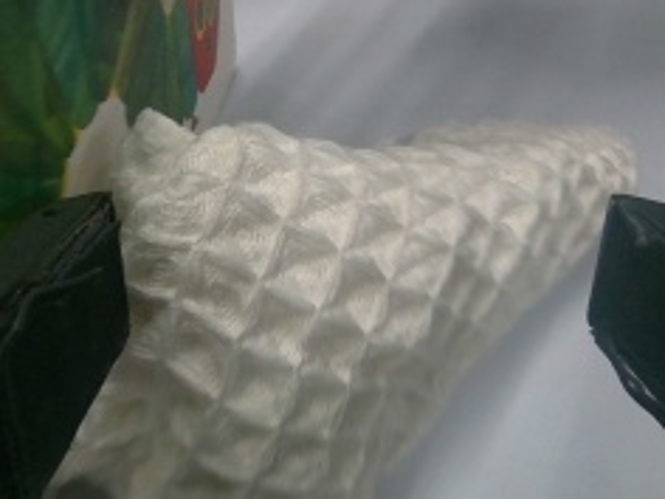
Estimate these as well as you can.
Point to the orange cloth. This image doesn't seem to have an orange cloth in it.
